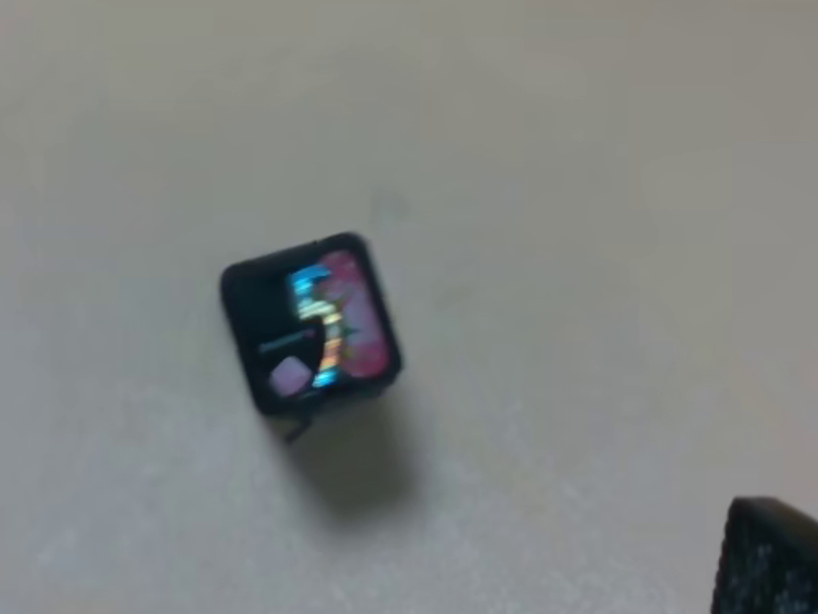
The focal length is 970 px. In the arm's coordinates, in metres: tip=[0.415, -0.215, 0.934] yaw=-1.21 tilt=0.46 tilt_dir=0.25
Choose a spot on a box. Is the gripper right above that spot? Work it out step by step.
Box: at (312, 325)
Spot straight below the gripper: (290, 457)
Error right in the picture ≈ 0.003 m
Error up in the picture ≈ 0.040 m
Picture right, in the arm's axes = (cos(yaw), sin(yaw)) = (cos(-1.21), sin(-1.21)) = (0.353, -0.936)
Picture up, in the arm's axes = (-sin(yaw), cos(yaw)) = (0.936, 0.353)
Move = error right · picture right + error up · picture up = 0.003 · (0.353, -0.936) + 0.040 · (0.936, 0.353) = (0.038, 0.011) m
Goal = tip + move = (0.415, -0.215) + (0.038, 0.011) = (0.453, -0.204) m
Length of the move = √(0.038² + 0.011²) = 0.040 m
Lined up (within 0.02 m)? 0.040 ≥ 0.02, so no
